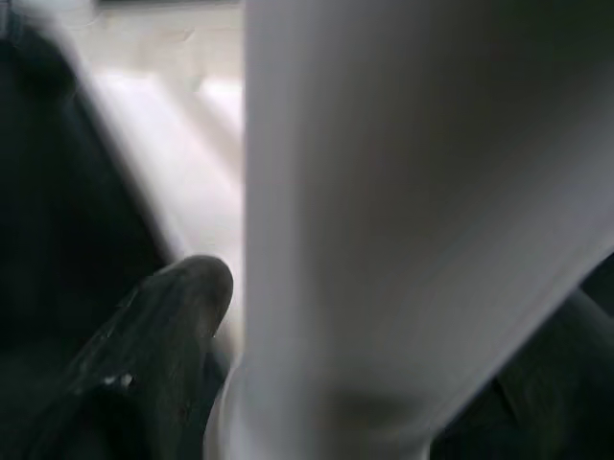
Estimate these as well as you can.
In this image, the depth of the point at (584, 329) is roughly 6 cm.
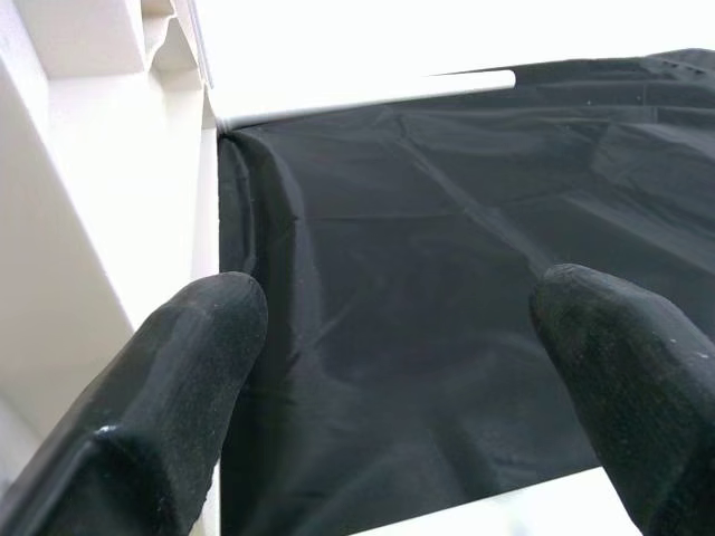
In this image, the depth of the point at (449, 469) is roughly 20 cm.
